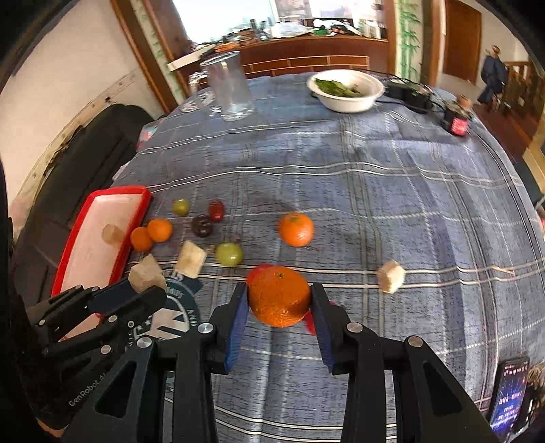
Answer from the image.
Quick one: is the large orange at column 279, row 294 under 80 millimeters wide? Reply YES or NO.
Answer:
YES
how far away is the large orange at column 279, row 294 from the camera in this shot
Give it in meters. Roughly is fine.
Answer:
0.10 meters or so.
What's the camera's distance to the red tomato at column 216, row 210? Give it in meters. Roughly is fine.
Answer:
0.25 meters, roughly.
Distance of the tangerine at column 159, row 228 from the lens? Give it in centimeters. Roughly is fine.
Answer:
The camera is 25 centimeters from the tangerine at column 159, row 228.
